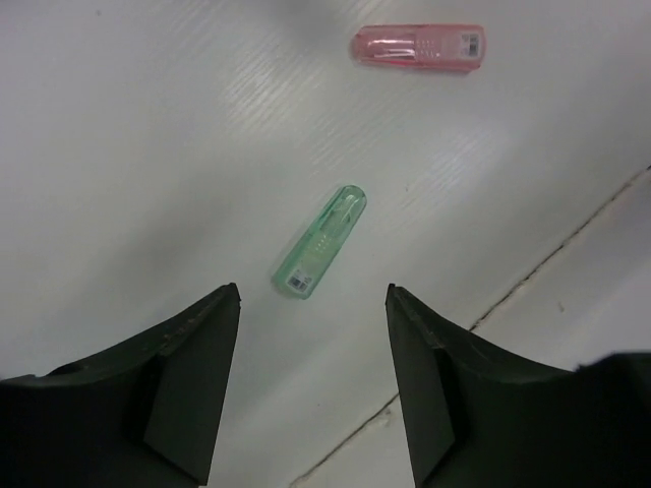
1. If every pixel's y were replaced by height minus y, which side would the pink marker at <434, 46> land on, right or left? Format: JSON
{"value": "right"}
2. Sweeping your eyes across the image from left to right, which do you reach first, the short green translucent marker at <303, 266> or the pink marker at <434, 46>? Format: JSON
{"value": "the short green translucent marker"}
